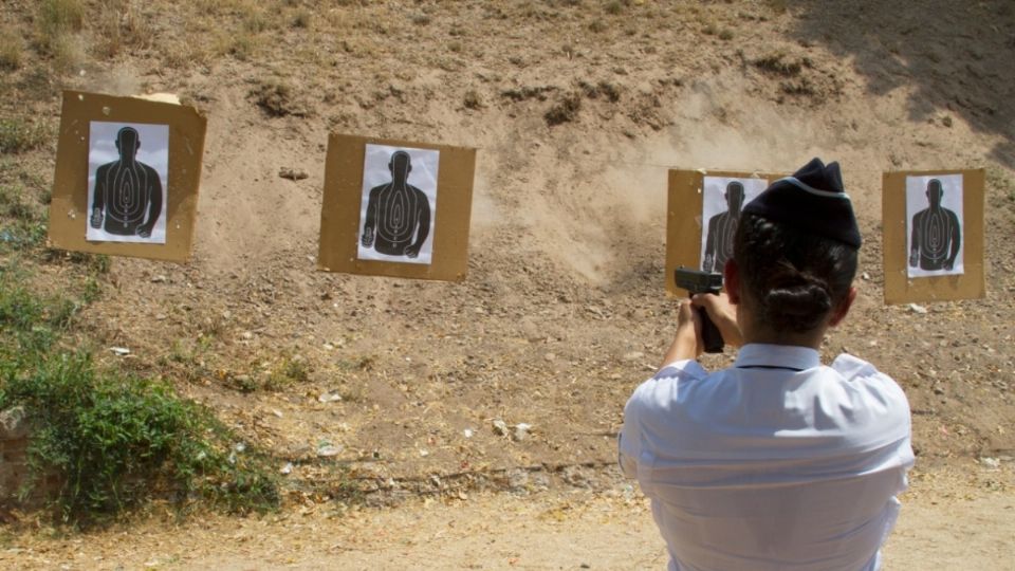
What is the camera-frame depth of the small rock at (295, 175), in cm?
996.9
